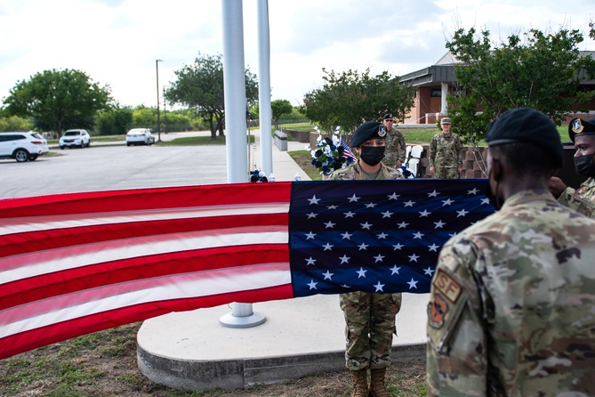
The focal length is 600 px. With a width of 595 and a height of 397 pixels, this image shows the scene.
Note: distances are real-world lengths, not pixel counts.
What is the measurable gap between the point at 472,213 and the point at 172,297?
6.90 feet

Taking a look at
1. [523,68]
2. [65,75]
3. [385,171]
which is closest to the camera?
[385,171]

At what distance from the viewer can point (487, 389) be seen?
1.68m

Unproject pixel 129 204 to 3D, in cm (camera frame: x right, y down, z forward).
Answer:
(-108, 4, 388)

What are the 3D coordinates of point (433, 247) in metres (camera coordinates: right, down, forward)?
(0.93, 0.34, 4.03)

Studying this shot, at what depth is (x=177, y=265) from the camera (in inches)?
155

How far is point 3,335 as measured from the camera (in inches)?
134

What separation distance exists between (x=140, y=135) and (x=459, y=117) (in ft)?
135

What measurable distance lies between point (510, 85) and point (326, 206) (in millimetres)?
8013

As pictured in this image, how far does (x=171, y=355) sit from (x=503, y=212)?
338 centimetres

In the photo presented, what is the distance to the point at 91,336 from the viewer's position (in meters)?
5.72

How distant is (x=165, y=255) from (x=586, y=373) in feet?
9.35

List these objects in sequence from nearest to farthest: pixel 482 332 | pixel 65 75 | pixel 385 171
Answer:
pixel 482 332 → pixel 385 171 → pixel 65 75

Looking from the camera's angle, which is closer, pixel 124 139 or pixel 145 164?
pixel 145 164

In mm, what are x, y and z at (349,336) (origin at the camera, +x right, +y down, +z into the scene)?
(358, 938, 4029)

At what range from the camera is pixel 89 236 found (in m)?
3.76

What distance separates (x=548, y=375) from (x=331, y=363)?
120 inches

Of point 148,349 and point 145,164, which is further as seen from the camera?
point 145,164

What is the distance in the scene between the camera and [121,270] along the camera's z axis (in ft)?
12.5

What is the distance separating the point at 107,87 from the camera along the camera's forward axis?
247 ft

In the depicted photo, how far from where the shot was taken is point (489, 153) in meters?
1.82

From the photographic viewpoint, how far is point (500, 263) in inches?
62.8
